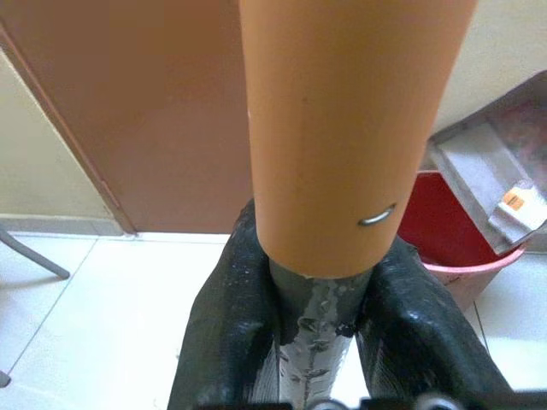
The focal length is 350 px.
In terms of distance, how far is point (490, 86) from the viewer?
0.62 metres

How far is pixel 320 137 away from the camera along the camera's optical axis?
5.6 cm

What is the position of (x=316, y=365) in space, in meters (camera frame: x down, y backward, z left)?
(0.039, -0.084, -0.009)

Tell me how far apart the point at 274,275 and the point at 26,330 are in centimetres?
113.2

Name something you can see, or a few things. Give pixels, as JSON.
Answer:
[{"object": "white-and-orange scrap", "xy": [516, 201]}]

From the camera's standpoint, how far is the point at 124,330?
89.4cm

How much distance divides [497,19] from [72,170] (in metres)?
1.01

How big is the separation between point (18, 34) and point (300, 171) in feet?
2.98

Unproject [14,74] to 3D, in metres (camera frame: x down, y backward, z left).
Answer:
(-0.296, -0.779, 0.595)

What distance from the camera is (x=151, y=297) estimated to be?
3.115ft

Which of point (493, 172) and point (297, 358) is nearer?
point (297, 358)

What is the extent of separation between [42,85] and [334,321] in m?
0.94

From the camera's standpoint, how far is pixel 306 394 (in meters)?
0.10

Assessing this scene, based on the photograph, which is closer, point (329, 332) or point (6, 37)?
point (329, 332)

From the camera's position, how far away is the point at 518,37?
0.55 meters

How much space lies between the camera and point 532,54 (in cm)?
56.6

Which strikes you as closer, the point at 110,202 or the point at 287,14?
the point at 287,14

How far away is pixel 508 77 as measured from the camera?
599 mm
